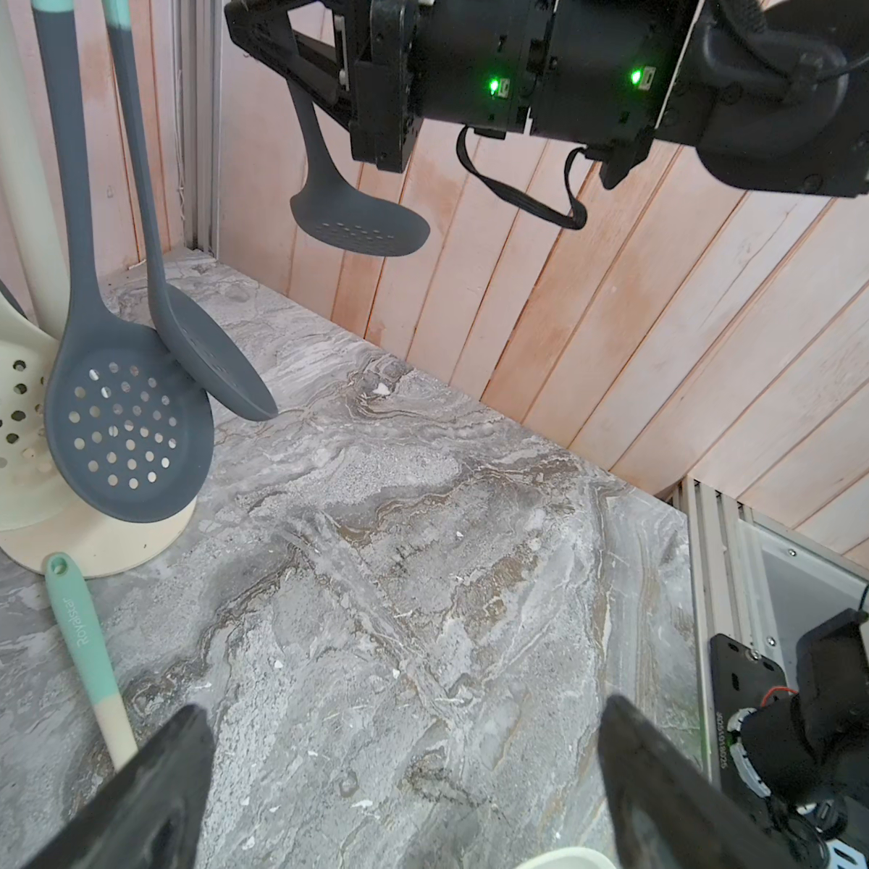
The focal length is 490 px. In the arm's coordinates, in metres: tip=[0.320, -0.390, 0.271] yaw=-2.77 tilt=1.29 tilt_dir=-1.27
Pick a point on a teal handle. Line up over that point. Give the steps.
Teal handle: pixel (68, 592)
Going straight down, the gripper lands: below the picture
Error right in the picture ≈ -0.168 m
Error up in the picture ≈ 0.133 m
Picture right, in the arm's axes = (cos(yaw), sin(yaw)) = (cos(-2.77), sin(-2.77)) = (-0.932, -0.363)
Picture up, in the arm's axes = (-sin(yaw), cos(yaw)) = (0.363, -0.932)
Move = error right × picture right + error up × picture up = -0.168 × (-0.932, -0.363) + 0.133 × (0.363, -0.932) = (0.205, -0.063) m
New position = tip + move = (0.320, -0.390) + (0.205, -0.063) = (0.525, -0.453) m
Distance to move = √(0.205² + (-0.063)²) = 0.214 m
Lined up to begin with (within 0.02 m)? 0.214 ≥ 0.02, so no
